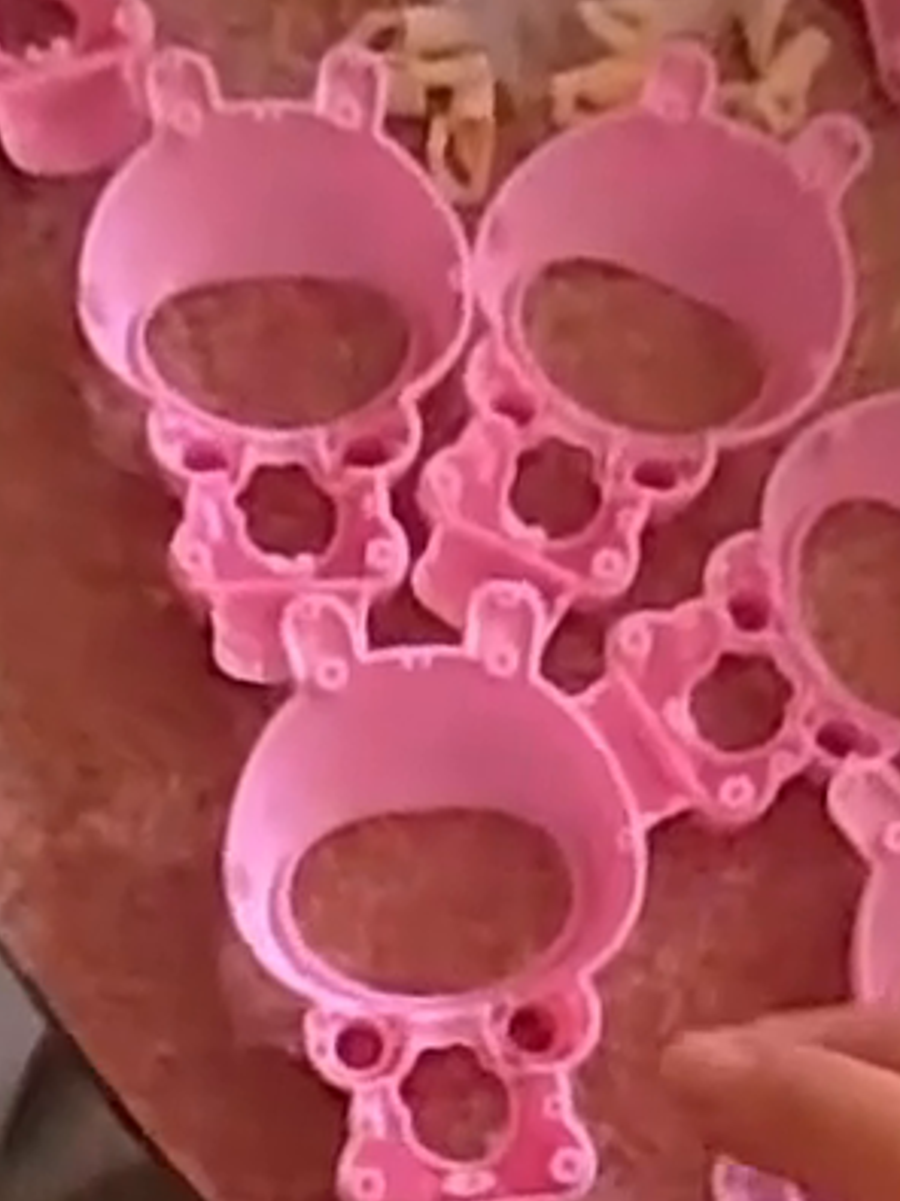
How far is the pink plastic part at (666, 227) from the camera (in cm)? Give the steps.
Edges: (689, 43), (555, 618)
Real size ≈ 9.8 cm
Size in pixels = √((689 - 555)² + (618 - 43)²) = 590 px
Focal length ≈ 2200 px
Depth = focal length × real size / size in pixels = 2200 × 9.8 / 590 = 36.5 cm
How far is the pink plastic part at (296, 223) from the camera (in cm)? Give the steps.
Edges: (272, 101), (272, 683)
Real size ≈ 9.5 cm
Size in pixels = 683 - 101 = 582 px
Depth = focal length × real size / size in pixels = 2200 × 9.5 / 582 = 35.9 cm
